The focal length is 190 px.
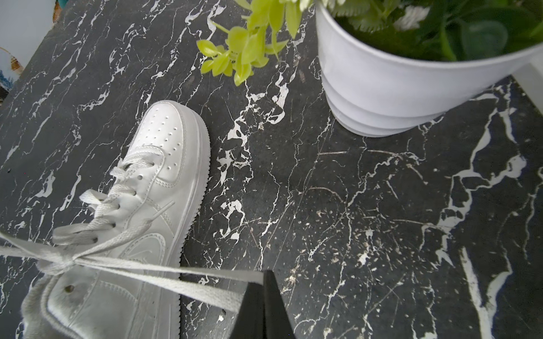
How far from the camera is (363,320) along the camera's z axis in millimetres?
165

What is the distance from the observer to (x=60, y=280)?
0.139 m

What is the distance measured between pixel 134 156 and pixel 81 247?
8.6 centimetres

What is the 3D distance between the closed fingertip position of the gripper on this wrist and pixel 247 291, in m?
0.019

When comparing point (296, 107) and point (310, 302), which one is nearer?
point (310, 302)

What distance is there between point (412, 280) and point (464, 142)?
0.130 metres

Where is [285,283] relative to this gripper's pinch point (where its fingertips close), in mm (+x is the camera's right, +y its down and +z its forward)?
(21, 51, 90)

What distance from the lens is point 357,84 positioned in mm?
118

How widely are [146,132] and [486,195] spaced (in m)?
0.335

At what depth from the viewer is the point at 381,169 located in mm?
190

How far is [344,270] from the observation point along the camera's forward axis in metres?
0.177

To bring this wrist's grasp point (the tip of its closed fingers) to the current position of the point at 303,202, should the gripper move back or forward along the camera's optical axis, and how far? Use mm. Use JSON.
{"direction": "forward", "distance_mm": 104}

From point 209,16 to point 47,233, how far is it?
378mm

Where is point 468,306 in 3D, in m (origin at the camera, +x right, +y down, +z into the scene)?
(0.165, 0.101, 0.152)

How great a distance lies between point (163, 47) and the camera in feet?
0.988

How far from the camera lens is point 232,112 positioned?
24.5 cm

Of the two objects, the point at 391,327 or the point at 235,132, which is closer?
the point at 391,327

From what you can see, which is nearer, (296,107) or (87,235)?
(87,235)

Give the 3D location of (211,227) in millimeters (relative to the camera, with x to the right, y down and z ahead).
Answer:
(-59, 59, 215)

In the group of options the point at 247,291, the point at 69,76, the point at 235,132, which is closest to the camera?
the point at 247,291

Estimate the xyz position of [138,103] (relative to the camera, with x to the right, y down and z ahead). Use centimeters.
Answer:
(-18.7, -9.6, 28.5)

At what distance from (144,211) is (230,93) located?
0.165m

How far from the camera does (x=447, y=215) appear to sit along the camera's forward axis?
0.555 ft

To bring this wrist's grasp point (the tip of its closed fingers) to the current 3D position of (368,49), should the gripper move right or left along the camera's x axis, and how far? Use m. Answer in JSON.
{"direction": "right", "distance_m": 0.051}

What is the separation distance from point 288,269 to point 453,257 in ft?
0.464

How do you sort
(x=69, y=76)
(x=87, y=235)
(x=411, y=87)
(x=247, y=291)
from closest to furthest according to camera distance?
(x=247, y=291) → (x=411, y=87) → (x=87, y=235) → (x=69, y=76)

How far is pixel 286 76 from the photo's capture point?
23.9cm
